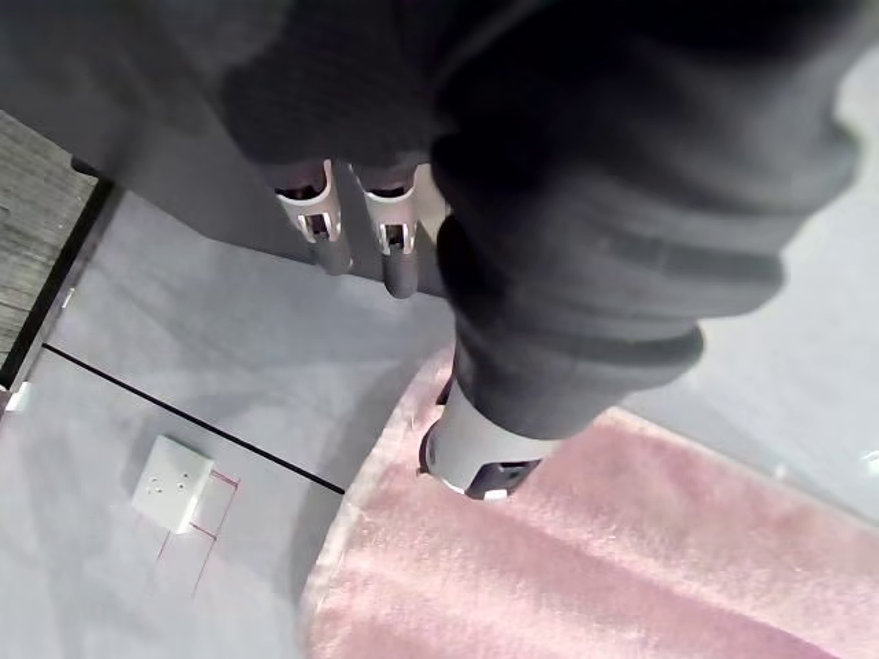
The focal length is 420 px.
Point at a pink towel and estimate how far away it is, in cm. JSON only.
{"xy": [639, 545], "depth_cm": 27.8}
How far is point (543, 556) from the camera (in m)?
0.29
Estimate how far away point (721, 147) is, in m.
0.05
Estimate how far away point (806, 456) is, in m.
0.30
